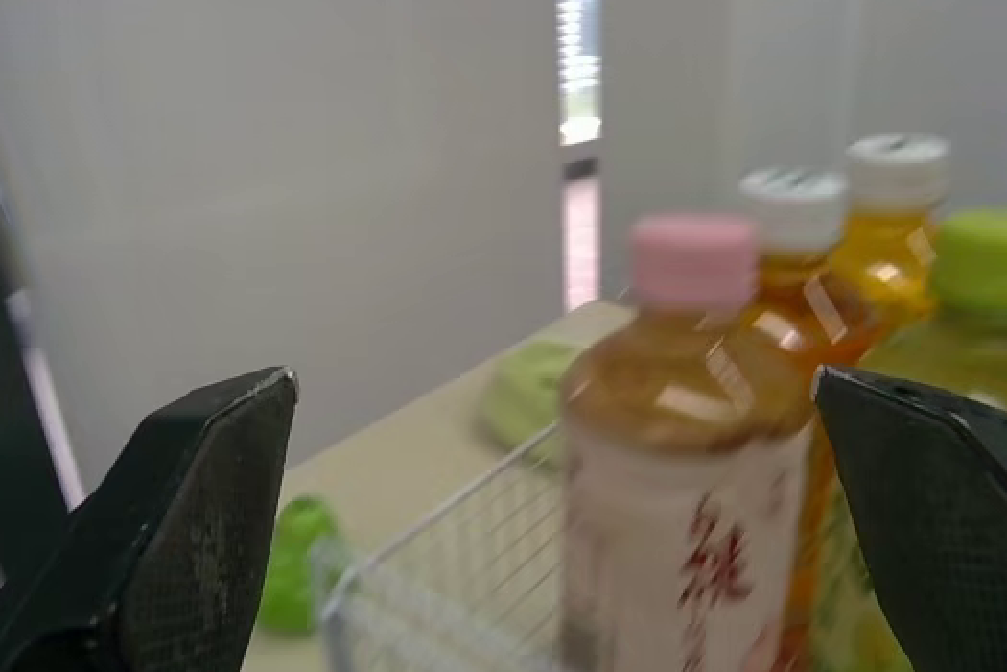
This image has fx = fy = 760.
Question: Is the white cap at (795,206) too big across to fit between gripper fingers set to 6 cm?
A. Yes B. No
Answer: B

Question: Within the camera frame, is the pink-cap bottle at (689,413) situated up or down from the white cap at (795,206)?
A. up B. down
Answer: B

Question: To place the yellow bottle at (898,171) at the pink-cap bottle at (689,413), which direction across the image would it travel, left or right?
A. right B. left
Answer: B

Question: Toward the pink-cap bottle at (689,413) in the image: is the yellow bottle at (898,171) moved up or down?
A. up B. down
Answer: B

